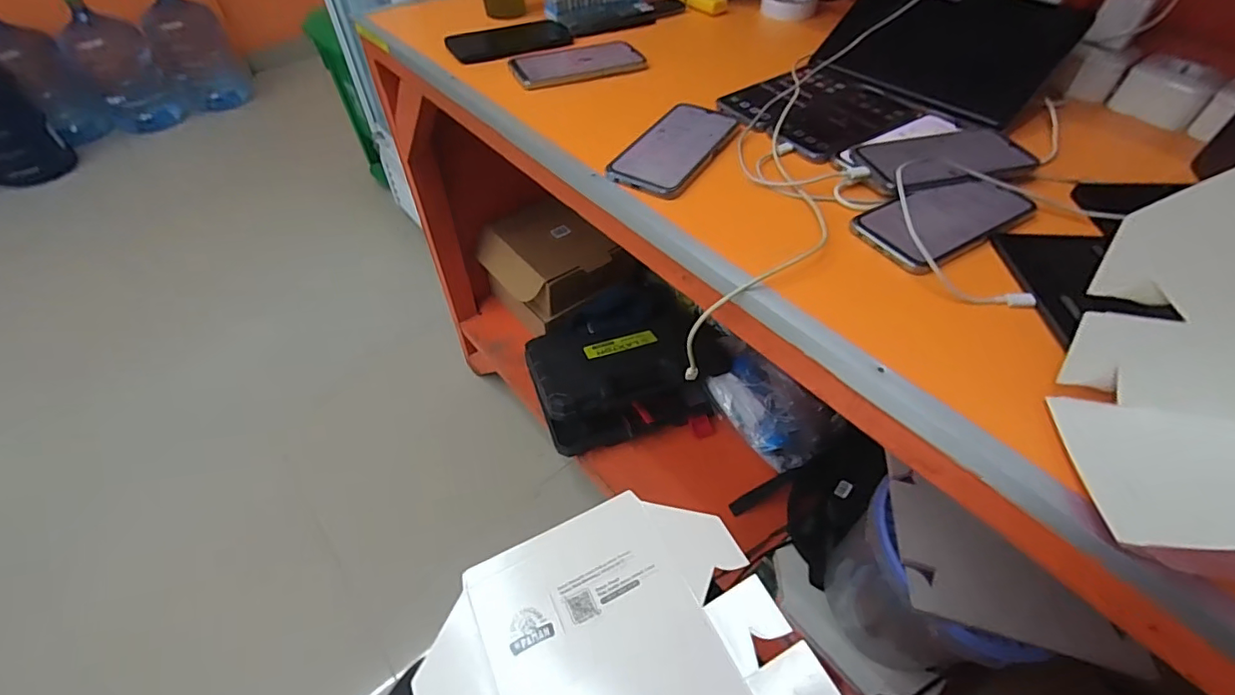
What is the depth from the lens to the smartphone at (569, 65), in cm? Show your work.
Edges: (513, 75), (642, 53)
Actual size parallel to the image plane ~ 17.0 cm
Apparent size = sqrt((642 - 513)**2 + (75 - 53)**2) = 131 px
Focal length ~ 540 px
Distance from the camera = focal length * actual size / apparent size = 540 * 17.0 / 131 = 70.1 cm
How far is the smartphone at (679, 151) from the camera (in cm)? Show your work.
Edges: (606, 176), (737, 123)
Actual size parallel to the image plane ~ 15.0 cm
Apparent size = sqrt((737 - 606)**2 + (176 - 123)**2) = 141 px
Distance from the camera = focal length * actual size / apparent size = 540 * 15.0 / 141 = 57.4 cm
